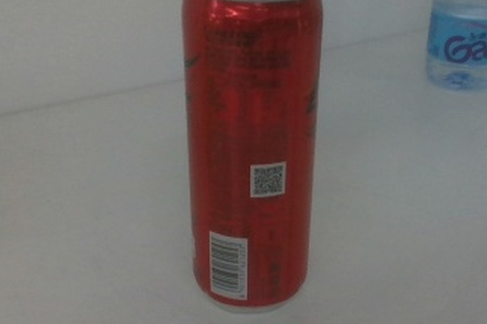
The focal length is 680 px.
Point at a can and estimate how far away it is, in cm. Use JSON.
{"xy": [249, 134], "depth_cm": 27.7}
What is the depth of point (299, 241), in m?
0.32
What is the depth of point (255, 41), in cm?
25.4
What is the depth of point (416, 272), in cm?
36.3
